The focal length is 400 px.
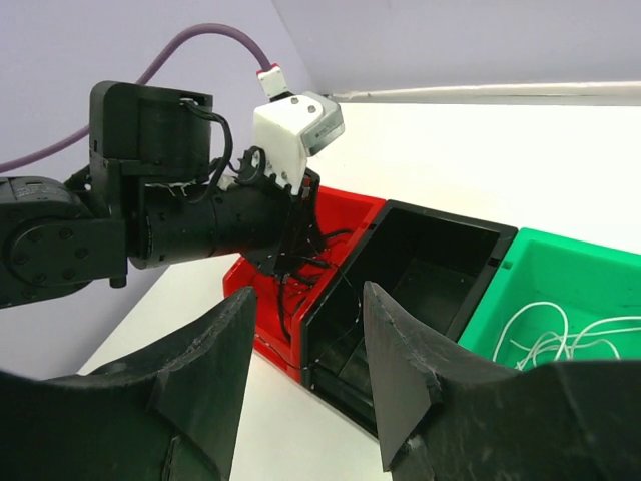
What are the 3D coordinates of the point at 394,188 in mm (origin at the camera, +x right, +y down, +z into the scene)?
(88, -67, 489)

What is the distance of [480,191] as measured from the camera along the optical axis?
425 millimetres

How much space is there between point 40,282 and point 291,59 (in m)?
0.601

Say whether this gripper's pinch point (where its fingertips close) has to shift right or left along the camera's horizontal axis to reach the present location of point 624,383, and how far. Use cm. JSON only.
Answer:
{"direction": "right", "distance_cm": 3.0}

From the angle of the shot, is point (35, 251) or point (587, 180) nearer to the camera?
point (35, 251)

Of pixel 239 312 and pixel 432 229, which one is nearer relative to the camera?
pixel 239 312

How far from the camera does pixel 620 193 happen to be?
349 mm

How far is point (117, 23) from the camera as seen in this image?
498mm

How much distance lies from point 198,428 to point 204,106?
21.6 centimetres

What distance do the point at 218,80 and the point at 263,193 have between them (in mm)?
396

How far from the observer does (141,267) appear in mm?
270

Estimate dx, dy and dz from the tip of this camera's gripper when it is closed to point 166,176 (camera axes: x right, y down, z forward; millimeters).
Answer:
(-93, -61, 98)

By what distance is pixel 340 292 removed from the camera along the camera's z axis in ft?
1.092

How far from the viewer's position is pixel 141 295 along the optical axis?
0.616m

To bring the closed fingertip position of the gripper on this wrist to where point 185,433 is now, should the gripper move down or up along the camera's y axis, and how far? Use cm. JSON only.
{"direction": "down", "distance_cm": 1.7}

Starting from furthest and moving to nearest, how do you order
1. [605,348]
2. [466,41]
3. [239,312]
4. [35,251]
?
[466,41], [605,348], [35,251], [239,312]

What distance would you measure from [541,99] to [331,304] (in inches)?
14.80

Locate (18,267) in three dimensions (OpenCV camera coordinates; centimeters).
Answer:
(-15.8, 1.2, 20.4)

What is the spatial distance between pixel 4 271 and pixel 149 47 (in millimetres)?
436

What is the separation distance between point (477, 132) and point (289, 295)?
0.301 meters

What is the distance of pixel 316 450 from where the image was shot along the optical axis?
0.329m

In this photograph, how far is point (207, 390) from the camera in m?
0.087

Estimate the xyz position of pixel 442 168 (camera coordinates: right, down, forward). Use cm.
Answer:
(14.3, -8.9, 47.3)

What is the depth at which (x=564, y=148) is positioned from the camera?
408mm

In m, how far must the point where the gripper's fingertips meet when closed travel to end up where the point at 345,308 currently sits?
0.199

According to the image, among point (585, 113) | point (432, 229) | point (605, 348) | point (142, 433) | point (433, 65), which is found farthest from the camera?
point (433, 65)

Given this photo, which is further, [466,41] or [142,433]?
[466,41]
